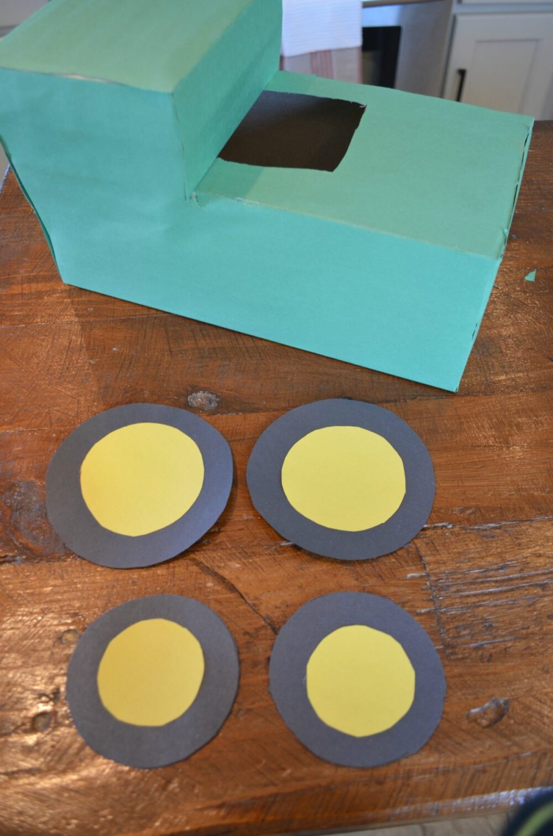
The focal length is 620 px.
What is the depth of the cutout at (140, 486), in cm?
46.5
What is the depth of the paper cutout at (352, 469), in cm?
46.3
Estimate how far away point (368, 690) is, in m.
0.380
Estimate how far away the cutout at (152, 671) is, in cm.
38.4
